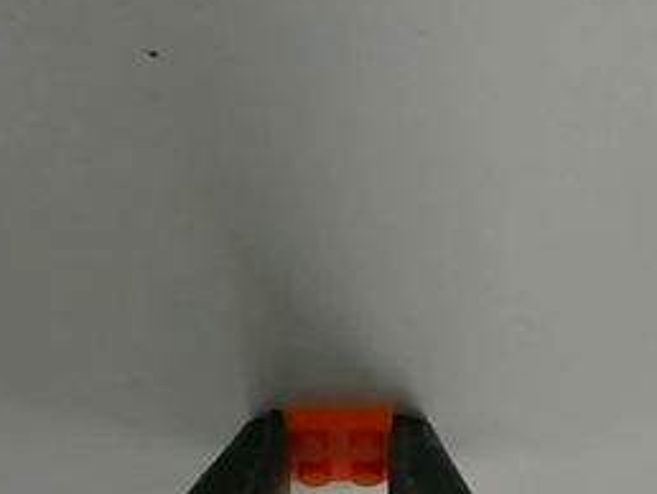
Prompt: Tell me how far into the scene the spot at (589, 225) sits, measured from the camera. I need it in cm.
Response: It's 11.2 centimeters away.

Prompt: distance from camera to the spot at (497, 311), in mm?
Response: Depth: 124 millimeters.

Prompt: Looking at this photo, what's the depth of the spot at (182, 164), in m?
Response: I'd estimate 0.107 meters.

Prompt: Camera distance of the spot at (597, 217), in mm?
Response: Depth: 111 millimeters.

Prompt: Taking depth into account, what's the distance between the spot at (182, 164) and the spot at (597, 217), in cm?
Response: ~4.6 centimeters

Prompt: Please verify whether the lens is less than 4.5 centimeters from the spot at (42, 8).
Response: no

